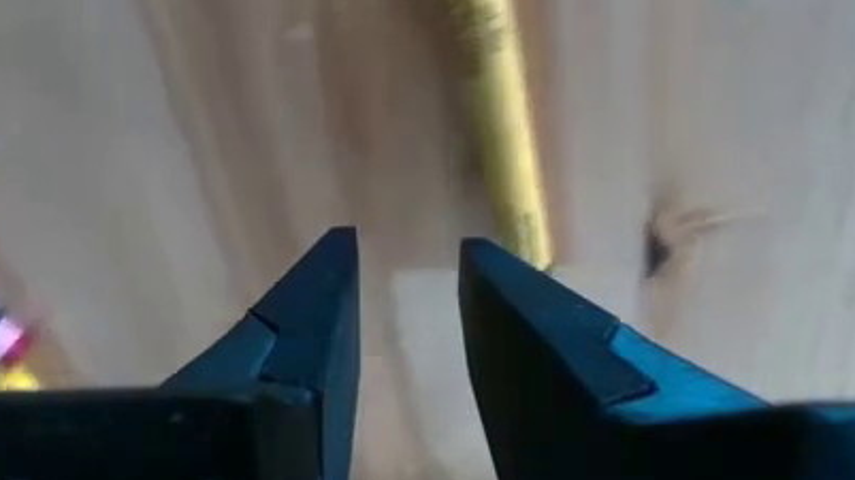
how much further does the gripper need to advance to be level with the yellow crayon at (480, 33)
(Unit: cm) Digits only.
Answer:
0.6
In the wrist camera image, what side-to-side and up-down translation aligns the tool tip with the yellow crayon at (480, 33), in cm? Digits only. Positive means left and down.
Answer:
[-0.7, -3.5]
